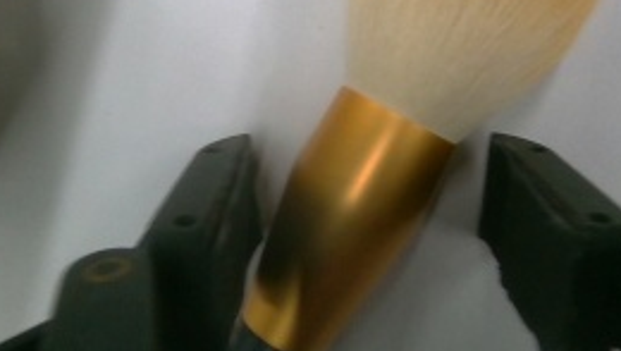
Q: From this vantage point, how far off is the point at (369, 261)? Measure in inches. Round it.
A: From the viewpoint of this photo, the point at (369, 261) is 3 in away.
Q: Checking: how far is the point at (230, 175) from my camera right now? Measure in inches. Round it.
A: Measured from the camera, the point at (230, 175) is 3 in away.
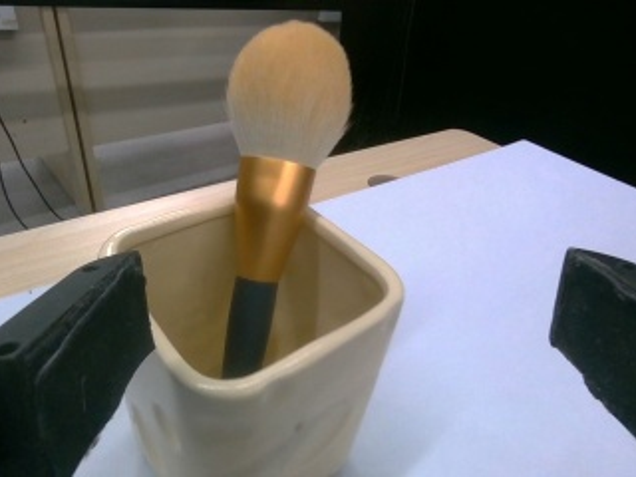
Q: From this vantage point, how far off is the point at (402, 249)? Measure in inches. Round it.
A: From the viewpoint of this photo, the point at (402, 249) is 14 in away.
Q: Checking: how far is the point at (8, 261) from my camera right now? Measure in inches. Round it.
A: Measured from the camera, the point at (8, 261) is 12 in away.
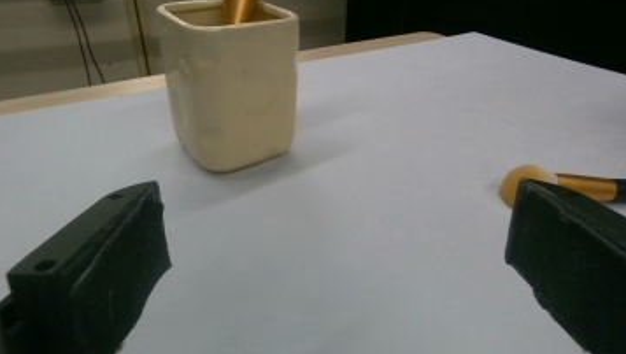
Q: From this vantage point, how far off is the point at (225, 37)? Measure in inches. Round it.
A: From the viewpoint of this photo, the point at (225, 37) is 9 in away.
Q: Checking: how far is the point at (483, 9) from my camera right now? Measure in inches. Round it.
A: Measured from the camera, the point at (483, 9) is 47 in away.
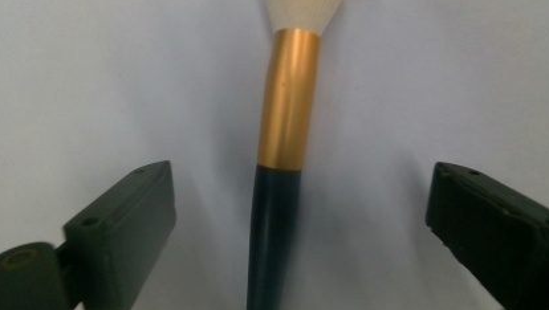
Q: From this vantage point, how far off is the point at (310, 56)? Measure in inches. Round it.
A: From the viewpoint of this photo, the point at (310, 56) is 4 in away.
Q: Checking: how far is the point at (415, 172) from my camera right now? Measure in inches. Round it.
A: Measured from the camera, the point at (415, 172) is 4 in away.
